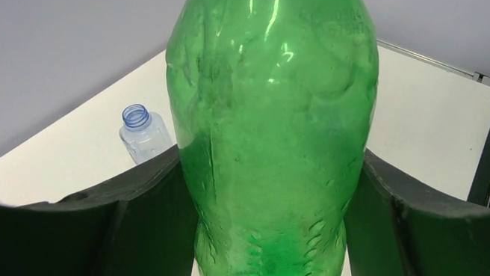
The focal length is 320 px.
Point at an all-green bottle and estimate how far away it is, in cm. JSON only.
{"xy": [272, 51], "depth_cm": 7.0}
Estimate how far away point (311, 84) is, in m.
0.074
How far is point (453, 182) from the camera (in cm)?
53.3
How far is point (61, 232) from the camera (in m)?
0.050
